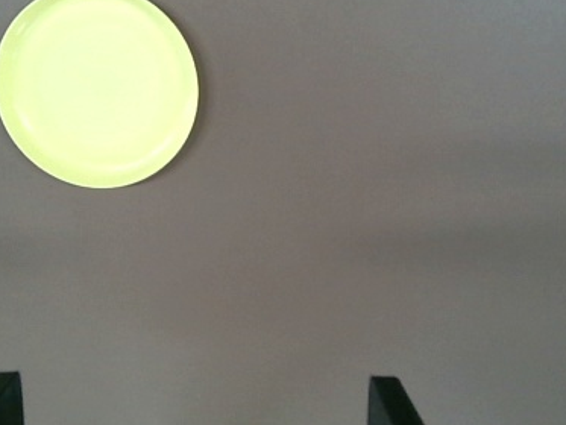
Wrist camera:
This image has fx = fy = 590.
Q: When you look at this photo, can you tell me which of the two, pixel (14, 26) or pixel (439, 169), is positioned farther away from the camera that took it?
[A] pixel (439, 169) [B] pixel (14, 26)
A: A
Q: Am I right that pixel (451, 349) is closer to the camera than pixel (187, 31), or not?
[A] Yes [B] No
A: B
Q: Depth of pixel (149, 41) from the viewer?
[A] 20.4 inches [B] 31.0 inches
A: A
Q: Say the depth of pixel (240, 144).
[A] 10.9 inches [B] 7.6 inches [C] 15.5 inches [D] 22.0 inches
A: D
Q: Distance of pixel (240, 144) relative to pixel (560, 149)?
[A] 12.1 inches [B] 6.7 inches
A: A
